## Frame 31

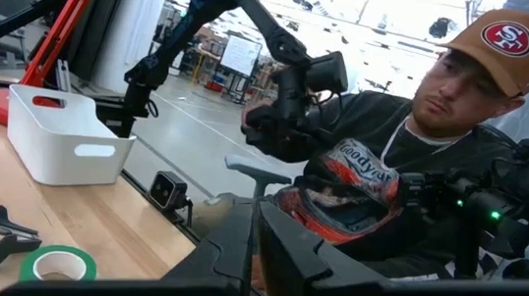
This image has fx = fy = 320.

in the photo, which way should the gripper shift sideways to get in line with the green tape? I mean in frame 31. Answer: left
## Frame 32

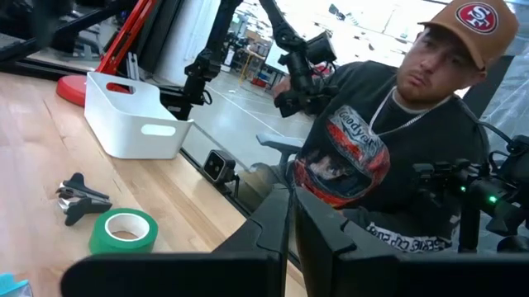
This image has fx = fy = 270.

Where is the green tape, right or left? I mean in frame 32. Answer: left
